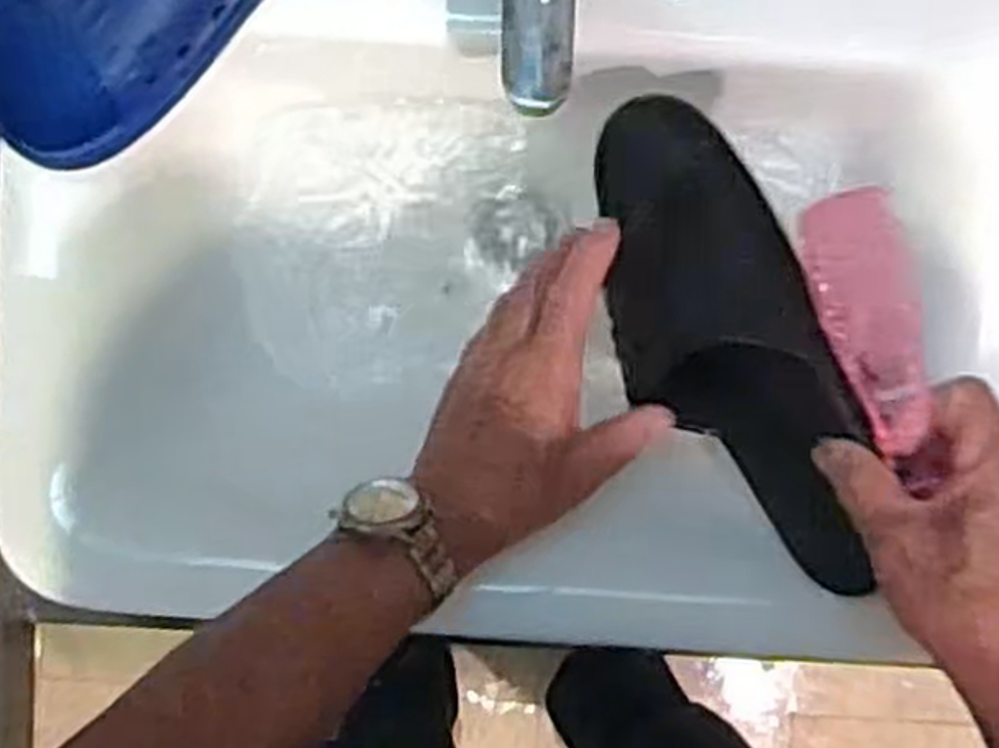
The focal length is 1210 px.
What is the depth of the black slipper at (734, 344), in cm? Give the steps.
Edge pixels: (628, 100), (846, 597)
Real size parallel to the image plane: about 27.9 cm
Size in pixels = sqrt((846 - 628)^2 + (597 - 100)^2) = 543 px
Depth = focal length * real size / size in pixels = 1210 * 27.9 / 543 = 62.2 cm
